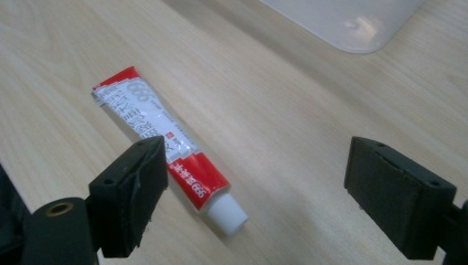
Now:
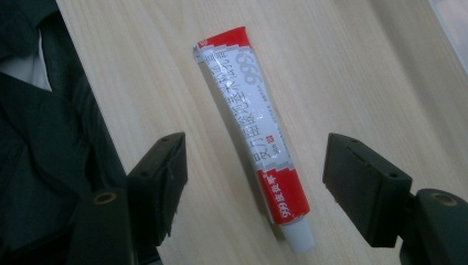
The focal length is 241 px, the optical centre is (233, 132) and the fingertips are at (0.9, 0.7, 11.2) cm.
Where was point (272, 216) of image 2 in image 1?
[193, 205]
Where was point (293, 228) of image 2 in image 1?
[216, 207]
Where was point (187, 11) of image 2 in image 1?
[83, 72]
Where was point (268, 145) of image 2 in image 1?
[169, 140]
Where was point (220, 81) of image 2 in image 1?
[115, 107]
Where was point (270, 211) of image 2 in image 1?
[190, 200]
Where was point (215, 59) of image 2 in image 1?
[108, 93]
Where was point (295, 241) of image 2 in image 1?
[224, 221]
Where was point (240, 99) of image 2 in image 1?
[135, 114]
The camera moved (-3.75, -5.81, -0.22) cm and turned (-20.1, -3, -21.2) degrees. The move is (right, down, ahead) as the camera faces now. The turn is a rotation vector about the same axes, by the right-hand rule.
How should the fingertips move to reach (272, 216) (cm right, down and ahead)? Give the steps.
In image 1: (193, 205)
Lens distortion: small
Without the rotation = (193, 205) rotated by (20.1, 3, 21.2) degrees = (199, 104)
Shift in y = 104 - 216 = -112 px
Pixels from centre = 104 - 132 = -28 px
Depth = (focal length * move down - pixels from centre * move ahead) / shift = (241 * (-5.81) - (-28) * (-0.22)) / (-112) = (-1400.21 - 6.16) / (-112) = -1406.37 / (-112) = 12.6 cm
Right of the camera = (x - centre x) * depth / focal length = (272 - 233) * 12.6 / 241 = 2.0 cm
Down from the camera = (y - centre y) * depth / focal length = (216 - 132) * 12.6 / 241 = 4.4 cm
From the fingertips = (right, down, depth) - fingertips = (2.0, 4.4, 12.6) - (0.9, 0.7, 11.2) = (1.1, 3.7, 1.4) cm
Between the fingers? no
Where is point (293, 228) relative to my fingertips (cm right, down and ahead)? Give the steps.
In image 1: (216, 207)
Lens distortion: small
Without the rotation = (216, 207) rotated by (20.1, 3, 21.2) degrees = (219, 114)
Shift in y = 114 - 228 = -114 px
Pixels from centre = 114 - 132 = -18 px
Depth = (focal length * move down - pixels from centre * move ahead) / shift = (241 * (-5.81) - (-18) * (-0.22)) / (-114) = (-1400.21 - 3.96) / (-114) = -1404.17 / (-114) = 12.3 cm
Right of the camera = (x - centre x) * depth / focal length = (293 - 233) * 12.3 / 241 = 3.1 cm
Down from the camera = (y - centre y) * depth / focal length = (228 - 132) * 12.3 / 241 = 4.9 cm
From the fingertips = (right, down, depth) - fingertips = (3.1, 4.9, 12.3) - (0.9, 0.7, 11.2) = (2.2, 4.2, 1.1) cm
Between the fingers? no
